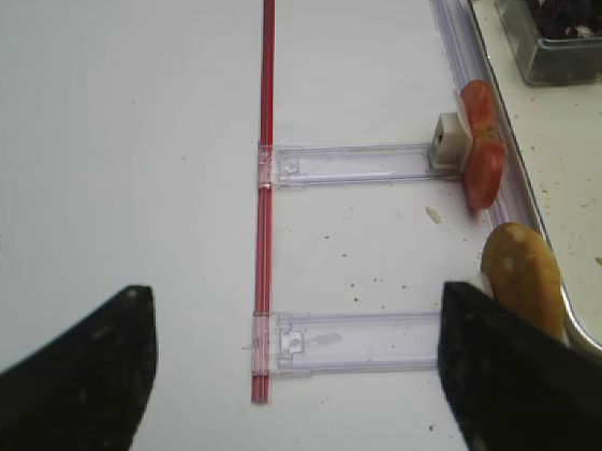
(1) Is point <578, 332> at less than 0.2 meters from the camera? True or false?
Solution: false
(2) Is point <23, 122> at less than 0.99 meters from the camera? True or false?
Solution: true
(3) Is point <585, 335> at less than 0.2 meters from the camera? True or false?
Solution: false
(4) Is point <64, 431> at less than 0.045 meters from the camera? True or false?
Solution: false
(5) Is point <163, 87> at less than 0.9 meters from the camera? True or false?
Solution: true
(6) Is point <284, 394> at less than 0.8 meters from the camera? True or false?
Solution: true
